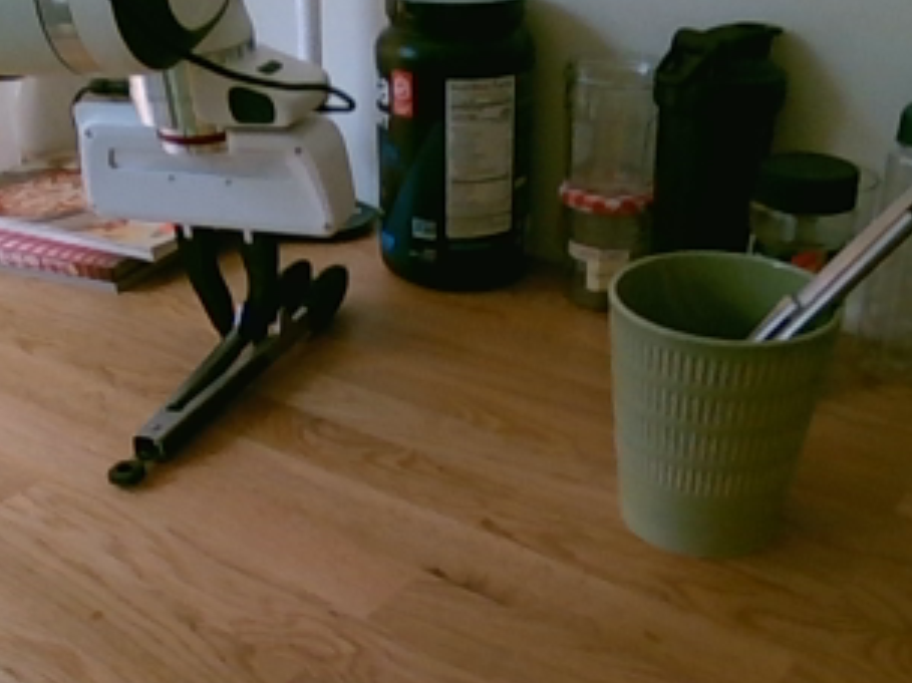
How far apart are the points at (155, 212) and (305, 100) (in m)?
0.152
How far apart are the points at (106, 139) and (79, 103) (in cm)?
3.7
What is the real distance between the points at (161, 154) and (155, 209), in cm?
4.1
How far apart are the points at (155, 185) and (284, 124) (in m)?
0.129
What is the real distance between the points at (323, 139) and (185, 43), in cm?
12.5
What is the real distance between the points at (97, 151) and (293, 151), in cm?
16.0
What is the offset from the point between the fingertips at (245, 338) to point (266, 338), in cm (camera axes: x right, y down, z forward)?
1.9, 0.2, -1.8
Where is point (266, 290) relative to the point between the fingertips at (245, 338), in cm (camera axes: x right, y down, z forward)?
2.3, -3.0, -4.2
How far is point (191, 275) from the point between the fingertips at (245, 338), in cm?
6.2
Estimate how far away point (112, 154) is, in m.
0.824
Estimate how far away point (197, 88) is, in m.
0.743
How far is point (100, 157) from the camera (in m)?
0.826
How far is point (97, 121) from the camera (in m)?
0.811
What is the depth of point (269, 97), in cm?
74.0
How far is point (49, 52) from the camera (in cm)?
65.9
